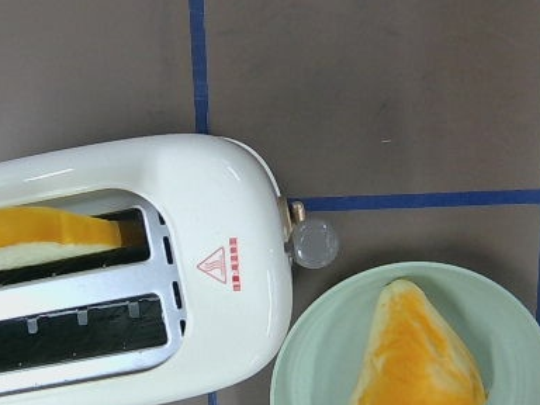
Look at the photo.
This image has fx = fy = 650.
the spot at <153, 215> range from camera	30.4cm
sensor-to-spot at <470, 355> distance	46.2cm
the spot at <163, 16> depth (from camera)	44.6cm
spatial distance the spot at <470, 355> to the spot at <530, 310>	5.7cm
